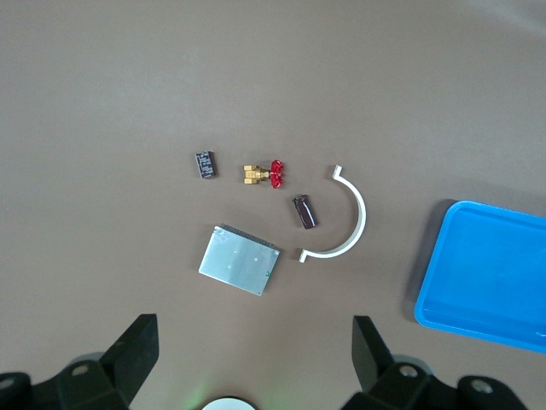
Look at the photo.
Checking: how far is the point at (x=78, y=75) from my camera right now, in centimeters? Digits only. 60.9
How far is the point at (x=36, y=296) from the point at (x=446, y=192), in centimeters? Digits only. 86.1
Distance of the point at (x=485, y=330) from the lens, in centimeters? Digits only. 66.6
